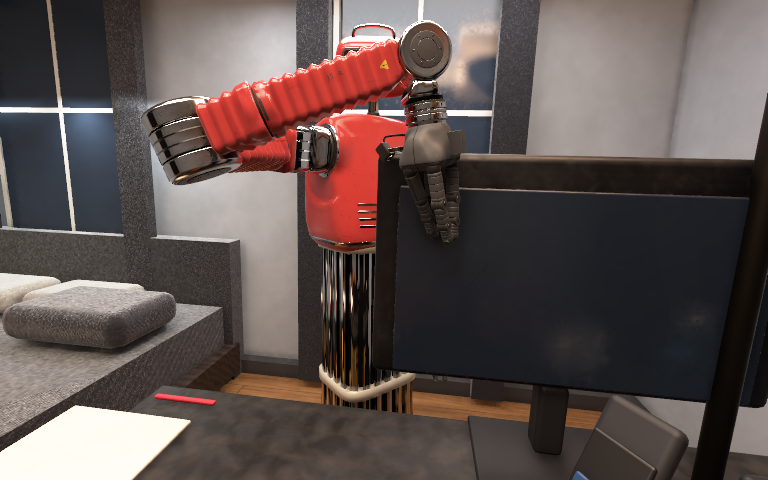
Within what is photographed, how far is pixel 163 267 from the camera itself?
209.7 centimetres

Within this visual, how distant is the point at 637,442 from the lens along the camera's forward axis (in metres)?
0.25

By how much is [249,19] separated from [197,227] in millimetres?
1262

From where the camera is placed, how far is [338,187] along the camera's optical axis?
85.0 centimetres

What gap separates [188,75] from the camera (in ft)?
6.77

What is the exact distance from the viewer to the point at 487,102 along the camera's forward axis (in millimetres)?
1788

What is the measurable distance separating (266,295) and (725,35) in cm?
261.6

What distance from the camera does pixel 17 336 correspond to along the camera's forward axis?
1.49 m

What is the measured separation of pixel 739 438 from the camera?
1.31 meters

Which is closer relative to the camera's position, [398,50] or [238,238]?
[398,50]

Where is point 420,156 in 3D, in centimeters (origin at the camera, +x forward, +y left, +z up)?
(46.0, -4.8, 11.0)

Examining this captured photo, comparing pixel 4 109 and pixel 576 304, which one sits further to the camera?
pixel 4 109

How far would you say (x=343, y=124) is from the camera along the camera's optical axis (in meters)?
0.86

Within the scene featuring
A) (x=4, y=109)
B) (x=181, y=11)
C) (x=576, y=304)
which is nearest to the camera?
(x=576, y=304)

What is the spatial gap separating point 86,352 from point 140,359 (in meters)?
0.24

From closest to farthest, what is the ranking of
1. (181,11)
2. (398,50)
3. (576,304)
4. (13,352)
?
1. (398,50)
2. (576,304)
3. (13,352)
4. (181,11)

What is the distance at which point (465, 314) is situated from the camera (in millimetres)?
579

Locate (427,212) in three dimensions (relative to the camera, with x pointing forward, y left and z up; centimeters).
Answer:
(52.2, -6.5, 4.1)

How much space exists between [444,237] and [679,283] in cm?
36.7

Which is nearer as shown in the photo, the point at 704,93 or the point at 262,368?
the point at 704,93

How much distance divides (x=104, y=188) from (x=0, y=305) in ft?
2.59

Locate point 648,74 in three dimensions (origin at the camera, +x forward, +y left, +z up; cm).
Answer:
(174.7, -132.5, 82.9)

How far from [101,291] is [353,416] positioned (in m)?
1.65
